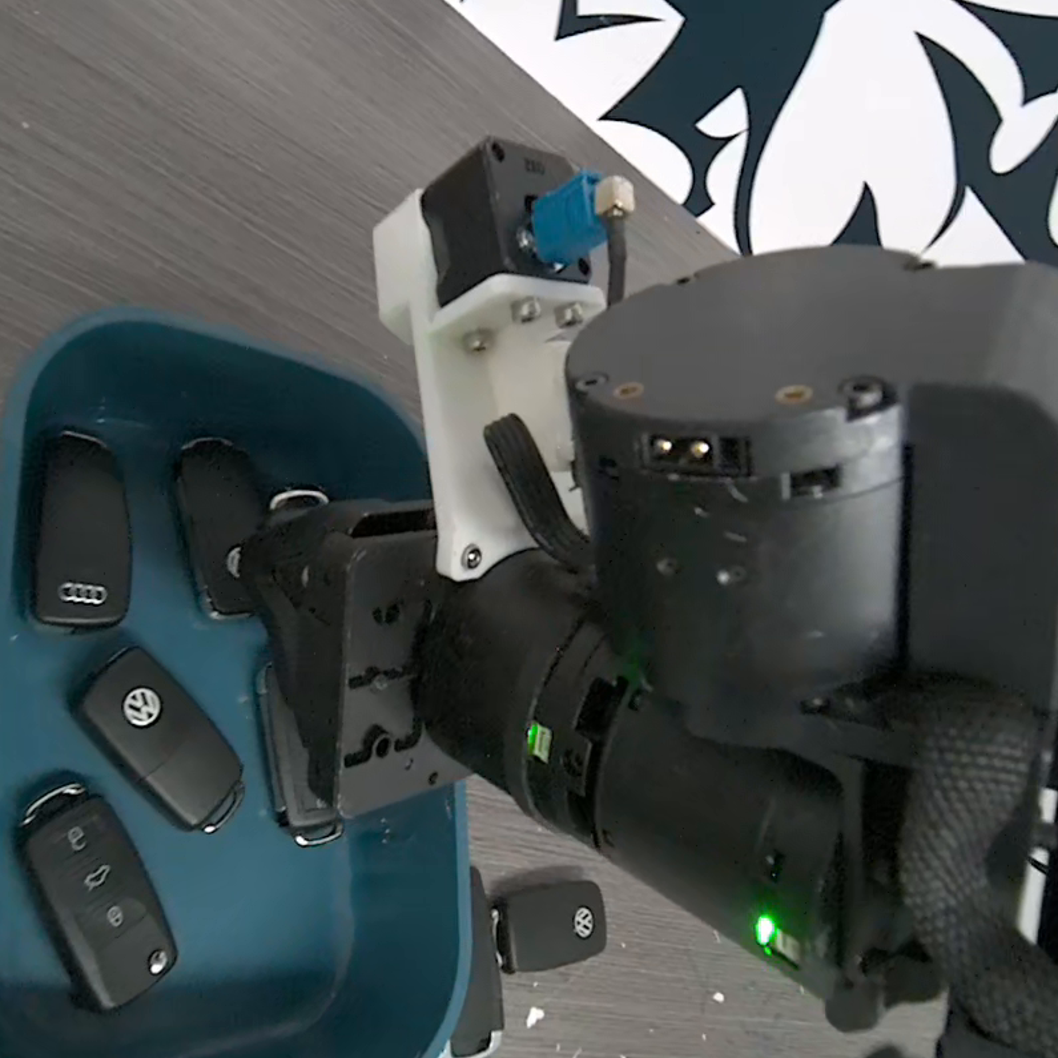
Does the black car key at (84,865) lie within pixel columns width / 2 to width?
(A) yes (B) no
B
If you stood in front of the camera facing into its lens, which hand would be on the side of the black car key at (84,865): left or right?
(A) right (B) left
A
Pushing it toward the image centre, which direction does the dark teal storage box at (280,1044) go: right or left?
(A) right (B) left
A
